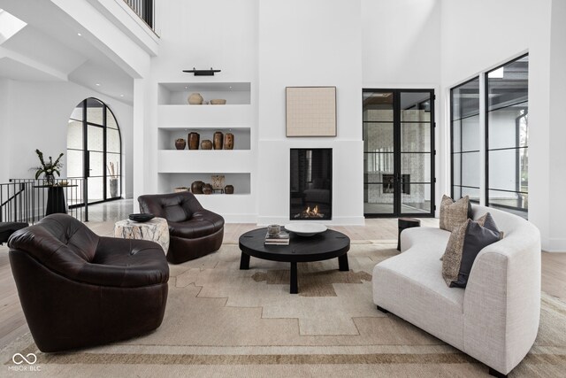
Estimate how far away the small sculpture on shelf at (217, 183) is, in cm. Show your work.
Edges: (218, 174), (218, 193)
Actual size ≈ 39.1 cm
Size in pixels = 193 - 174 = 19 px
Focal length ≈ 310 px
Distance from the camera = focal length * actual size / size in pixels = 310 * 39.1 / 19 = 637.9 cm
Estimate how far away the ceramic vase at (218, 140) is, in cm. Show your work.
Edges: (218, 131), (217, 149)
Actual size ≈ 38.8 cm
Size in pixels = sqrt((218 - 217)^2 + (149 - 131)^2) = 18 px
Distance from the camera = focal length * actual size / size in pixels = 310 * 38.8 / 18 = 668.2 cm
